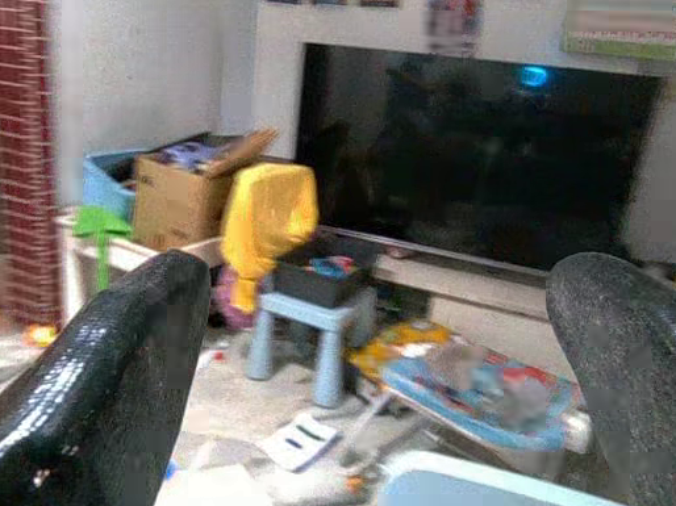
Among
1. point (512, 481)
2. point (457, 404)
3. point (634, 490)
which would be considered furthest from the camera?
point (457, 404)

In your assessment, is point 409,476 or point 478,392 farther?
point 478,392

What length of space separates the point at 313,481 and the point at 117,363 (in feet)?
4.08

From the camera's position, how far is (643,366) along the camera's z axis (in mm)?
73

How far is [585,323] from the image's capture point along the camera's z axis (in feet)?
0.29

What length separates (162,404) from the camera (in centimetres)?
7.5

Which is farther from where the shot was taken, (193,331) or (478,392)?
(478,392)

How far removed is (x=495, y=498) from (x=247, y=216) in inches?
41.55

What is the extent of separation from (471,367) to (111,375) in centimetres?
141.0

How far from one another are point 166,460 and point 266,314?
4.690 ft

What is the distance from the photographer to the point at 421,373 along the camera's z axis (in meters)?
1.16

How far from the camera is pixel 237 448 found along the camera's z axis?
1274 millimetres

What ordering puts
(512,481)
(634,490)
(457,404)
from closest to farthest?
1. (634,490)
2. (512,481)
3. (457,404)

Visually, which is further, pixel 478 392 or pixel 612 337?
pixel 478 392

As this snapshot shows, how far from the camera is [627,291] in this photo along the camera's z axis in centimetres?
8.2

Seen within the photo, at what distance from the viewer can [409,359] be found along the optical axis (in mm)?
1192

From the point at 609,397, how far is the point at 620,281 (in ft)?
0.06

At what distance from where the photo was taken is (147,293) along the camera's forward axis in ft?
0.25

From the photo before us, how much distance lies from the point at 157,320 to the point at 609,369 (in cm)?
6.6

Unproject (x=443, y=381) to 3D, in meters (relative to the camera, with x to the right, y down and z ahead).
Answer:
(0.240, 0.294, 1.240)

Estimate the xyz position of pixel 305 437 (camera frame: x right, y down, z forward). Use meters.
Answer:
(-0.082, 0.453, 1.334)

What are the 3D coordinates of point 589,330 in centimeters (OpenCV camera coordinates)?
(4.0, 1.2, 8.6)

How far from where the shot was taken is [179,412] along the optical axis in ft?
0.28
